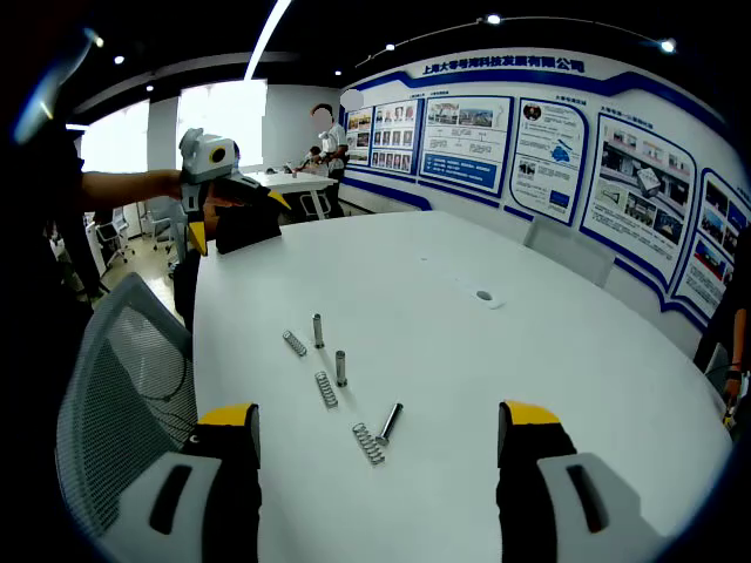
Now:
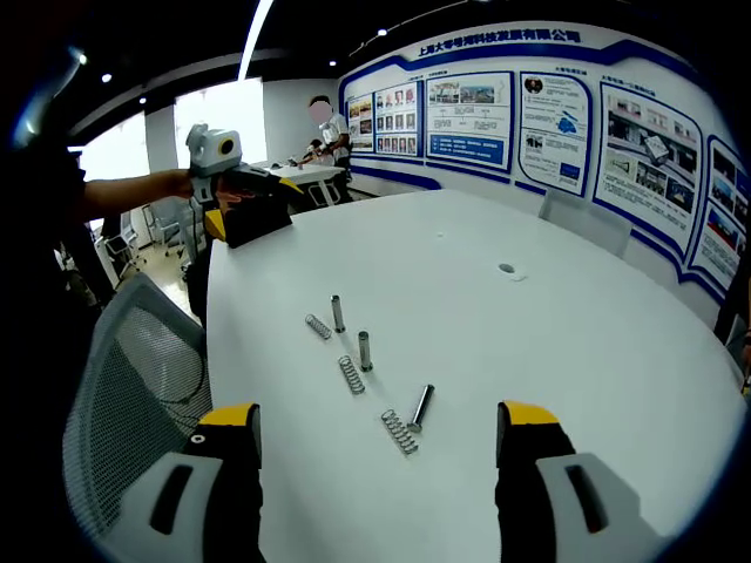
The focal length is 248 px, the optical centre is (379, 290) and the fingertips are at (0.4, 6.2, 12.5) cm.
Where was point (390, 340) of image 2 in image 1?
[365, 359]
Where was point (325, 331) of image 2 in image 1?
[300, 348]
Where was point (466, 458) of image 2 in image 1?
[429, 471]
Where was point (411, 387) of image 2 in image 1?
[381, 404]
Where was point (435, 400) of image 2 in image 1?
[403, 417]
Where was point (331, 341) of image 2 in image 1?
[307, 358]
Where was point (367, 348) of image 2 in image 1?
[343, 366]
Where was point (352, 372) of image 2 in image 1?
[327, 386]
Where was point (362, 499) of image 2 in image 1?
[331, 501]
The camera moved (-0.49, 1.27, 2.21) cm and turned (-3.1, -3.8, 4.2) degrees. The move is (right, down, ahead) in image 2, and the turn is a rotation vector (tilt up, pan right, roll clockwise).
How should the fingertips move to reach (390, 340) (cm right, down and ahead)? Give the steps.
Same point in image 1: (365, 359)
Lens distortion: small
Corrected for the turn = (365, 359) rotated by (3.1, 3.8, -4.2) degrees = (386, 345)
Disparity in y = 345 - 340 = 5 px, too small to triangulate
Depth by eye ≈ 34.1 cm
Right of the camera ≈ 1.4 cm
Down from the camera ≈ 7.0 cm
Offset = (right, down, depth) - fingertips = (1.4, 7.0, 34.1) - (0.4, 6.2, 12.5) = (1.0, 0.8, 21.6) cm
Between the fingers? no
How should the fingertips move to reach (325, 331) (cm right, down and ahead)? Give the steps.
Same point in image 1: (300, 348)
Lens distortion: small
Corrected for the turn = (300, 348) rotated by (3.1, 3.8, -4.2) degrees = (322, 338)
Disparity in y = 338 - 331 = 7 px, too small to triangulate
Depth by eye ≈ 34.9 cm
Right of the camera ≈ -7.8 cm
Down from the camera ≈ 5.9 cm
Offset = (right, down, depth) - fingertips = (-7.8, 5.9, 34.9) - (0.4, 6.2, 12.5) = (-8.2, -0.3, 22.4) cm
Between the fingers? no
